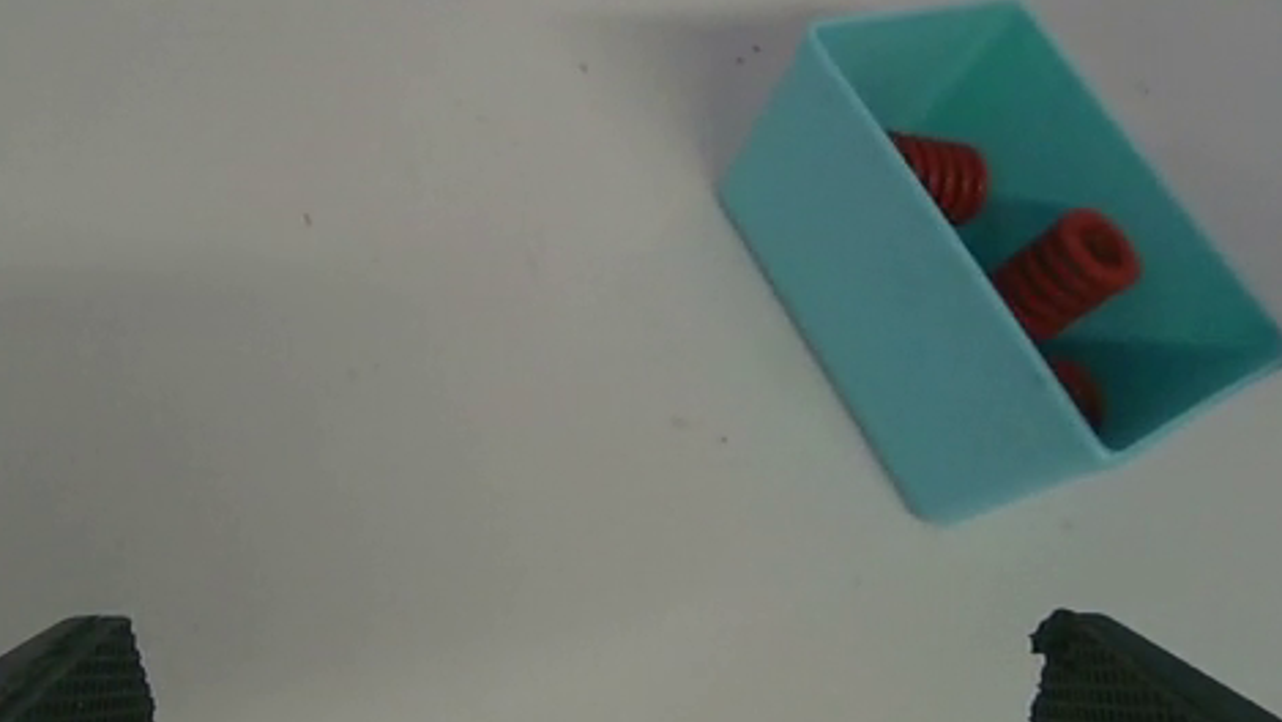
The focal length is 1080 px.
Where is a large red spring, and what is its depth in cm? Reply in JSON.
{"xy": [1083, 261], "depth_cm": 31.2}
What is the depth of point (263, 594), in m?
0.233
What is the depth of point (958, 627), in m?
0.302
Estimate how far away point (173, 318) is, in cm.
25.7
